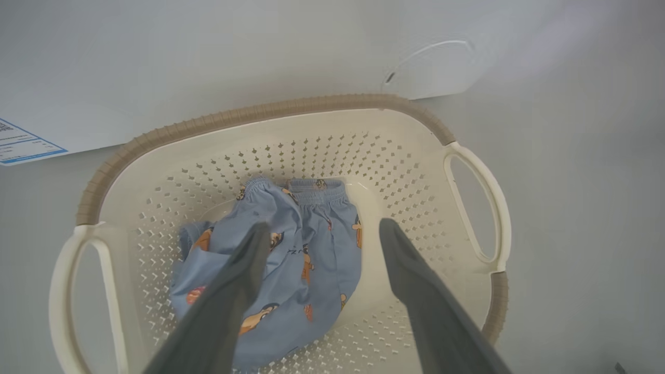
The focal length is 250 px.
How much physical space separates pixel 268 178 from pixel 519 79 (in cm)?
50.9

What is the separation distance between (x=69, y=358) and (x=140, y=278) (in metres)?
0.082

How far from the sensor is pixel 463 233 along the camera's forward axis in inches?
9.17

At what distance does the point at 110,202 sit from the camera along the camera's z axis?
0.183 m

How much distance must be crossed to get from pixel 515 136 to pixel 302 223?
40.6 centimetres

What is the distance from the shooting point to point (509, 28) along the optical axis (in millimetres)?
266

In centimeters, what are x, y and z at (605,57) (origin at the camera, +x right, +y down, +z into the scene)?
(61.8, -32.2, 53.2)

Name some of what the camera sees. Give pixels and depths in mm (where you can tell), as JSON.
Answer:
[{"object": "clothes", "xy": [311, 250], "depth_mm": 316}, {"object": "basket", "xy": [260, 111], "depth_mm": 207}, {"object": "blue label sticker", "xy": [21, 143]}]

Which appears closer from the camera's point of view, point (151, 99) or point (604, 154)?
point (151, 99)

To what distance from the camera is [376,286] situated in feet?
1.084

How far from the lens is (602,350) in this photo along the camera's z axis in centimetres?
37.8

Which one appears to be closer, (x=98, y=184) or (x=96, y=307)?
(x=98, y=184)

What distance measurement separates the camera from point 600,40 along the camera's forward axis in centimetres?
54.3

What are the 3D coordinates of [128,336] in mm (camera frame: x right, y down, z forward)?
(-143, 96, 174)

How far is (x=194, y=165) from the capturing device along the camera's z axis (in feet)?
0.743

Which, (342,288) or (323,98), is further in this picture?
(342,288)

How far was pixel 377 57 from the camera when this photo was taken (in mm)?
262

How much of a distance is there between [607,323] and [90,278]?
0.750 metres
